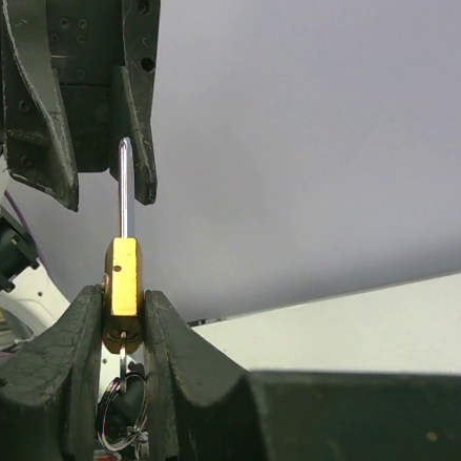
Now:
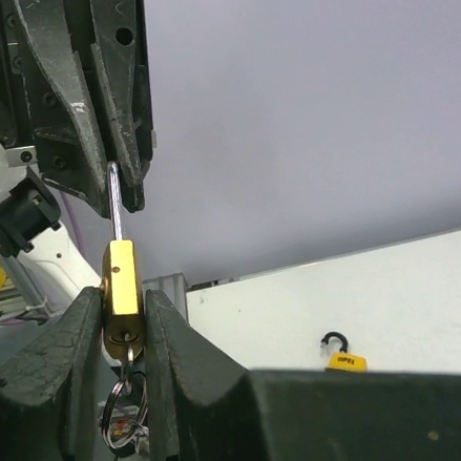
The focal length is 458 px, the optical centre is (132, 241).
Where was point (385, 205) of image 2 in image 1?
[368, 250]
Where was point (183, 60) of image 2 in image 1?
[172, 107]
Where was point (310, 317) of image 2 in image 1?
[297, 358]
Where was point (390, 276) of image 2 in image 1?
[372, 320]
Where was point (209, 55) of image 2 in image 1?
[197, 103]
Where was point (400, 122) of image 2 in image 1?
[380, 171]
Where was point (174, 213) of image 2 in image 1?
[163, 252]
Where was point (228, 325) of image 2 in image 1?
hidden
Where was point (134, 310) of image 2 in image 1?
moved
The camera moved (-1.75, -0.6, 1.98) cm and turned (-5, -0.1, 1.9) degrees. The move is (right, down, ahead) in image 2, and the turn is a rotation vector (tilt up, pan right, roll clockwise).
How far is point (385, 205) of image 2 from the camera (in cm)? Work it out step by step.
In image 1: (368, 250)
Lens distortion: small
Without the rotation = (368, 250) rotated by (5, 0.1, -1.9) degrees = (369, 202)
Parallax in x = 369 - 385 = -16 px
Pixels from centre = 369 - 132 = 237 px
Depth = (focal length * move right - pixels from centre * move ahead) / parallax = (458 * (-1.75) - 237 * 1.98) / (-16) = (-801.5 - 469.26) / (-16) = -1270.76 / (-16) = 79.4 cm
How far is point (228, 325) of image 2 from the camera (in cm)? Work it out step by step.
In image 1: hidden, so can't triangulate
Depth ~ 76.8 cm
